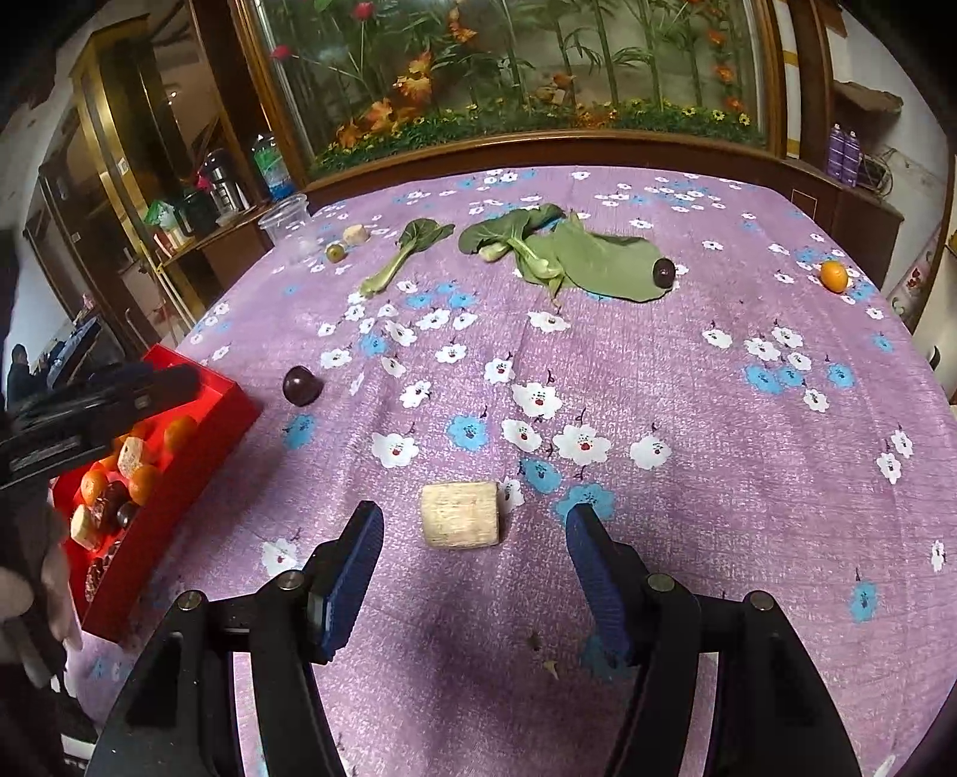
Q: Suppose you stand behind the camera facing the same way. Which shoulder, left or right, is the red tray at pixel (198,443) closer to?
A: Left.
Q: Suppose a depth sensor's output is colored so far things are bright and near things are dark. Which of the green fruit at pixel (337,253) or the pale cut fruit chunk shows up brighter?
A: The green fruit.
